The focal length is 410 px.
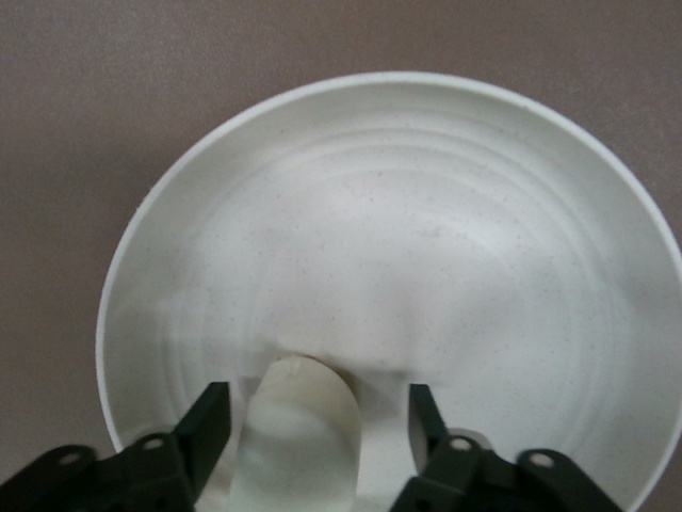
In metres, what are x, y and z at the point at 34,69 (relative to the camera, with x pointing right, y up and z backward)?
(-0.108, 0.066, -0.143)

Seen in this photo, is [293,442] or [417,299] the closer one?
[293,442]

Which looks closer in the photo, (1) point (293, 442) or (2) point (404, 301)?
(1) point (293, 442)

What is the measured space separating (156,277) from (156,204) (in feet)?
0.098

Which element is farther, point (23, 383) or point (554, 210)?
point (23, 383)

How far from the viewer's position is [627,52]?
13.6cm

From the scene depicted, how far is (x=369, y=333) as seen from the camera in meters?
0.155

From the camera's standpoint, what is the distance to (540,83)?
0.139m

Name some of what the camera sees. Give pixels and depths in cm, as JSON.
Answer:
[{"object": "pale bun", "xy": [299, 428], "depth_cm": 12.6}]

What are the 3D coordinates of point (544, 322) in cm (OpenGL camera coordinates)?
(7.3, -2.3, -15.0)

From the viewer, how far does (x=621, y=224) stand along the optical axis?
0.132 m

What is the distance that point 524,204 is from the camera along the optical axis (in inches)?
5.49

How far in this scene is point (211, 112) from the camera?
5.70 inches

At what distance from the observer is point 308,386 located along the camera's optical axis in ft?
0.450

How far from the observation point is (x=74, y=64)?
142 millimetres

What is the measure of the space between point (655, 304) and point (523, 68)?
0.299ft

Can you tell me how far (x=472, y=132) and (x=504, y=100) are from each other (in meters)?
0.016
